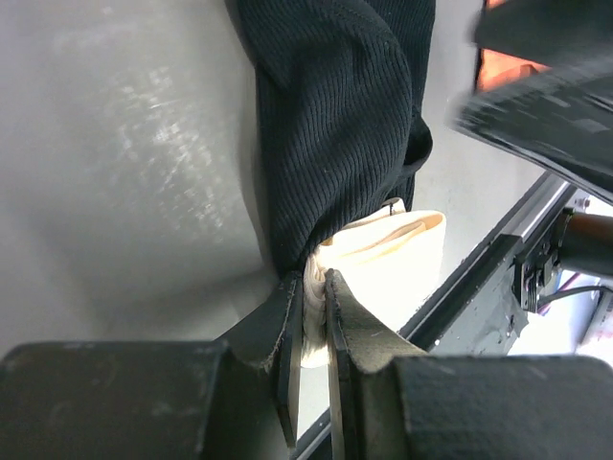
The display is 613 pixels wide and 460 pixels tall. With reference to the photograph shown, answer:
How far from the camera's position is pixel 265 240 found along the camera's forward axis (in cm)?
14.3

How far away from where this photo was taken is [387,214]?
0.523 ft

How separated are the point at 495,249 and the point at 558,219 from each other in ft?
0.35

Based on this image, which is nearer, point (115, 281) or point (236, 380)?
point (236, 380)

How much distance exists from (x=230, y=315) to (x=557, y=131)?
4.79 inches

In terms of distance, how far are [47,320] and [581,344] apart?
82.0 centimetres

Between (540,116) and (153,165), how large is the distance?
4.41 inches

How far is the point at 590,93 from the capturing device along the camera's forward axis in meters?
0.10

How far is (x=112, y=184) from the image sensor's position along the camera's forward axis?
102mm

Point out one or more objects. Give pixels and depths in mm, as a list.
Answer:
- black briefs [336,115]: 132 mm
- grey table [124,172]: 104 mm

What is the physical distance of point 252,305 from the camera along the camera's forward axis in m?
0.14

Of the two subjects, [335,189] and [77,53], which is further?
[335,189]

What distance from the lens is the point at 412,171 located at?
16.5 cm

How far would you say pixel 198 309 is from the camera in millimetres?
129

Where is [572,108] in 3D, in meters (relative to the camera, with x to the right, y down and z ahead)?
(0.071, -0.033, 0.101)

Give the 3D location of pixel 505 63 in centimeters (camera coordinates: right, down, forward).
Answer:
(12.6, -10.9, 24.1)

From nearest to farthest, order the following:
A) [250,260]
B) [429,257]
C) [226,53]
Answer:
[226,53] < [250,260] < [429,257]

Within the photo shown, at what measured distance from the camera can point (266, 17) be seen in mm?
118
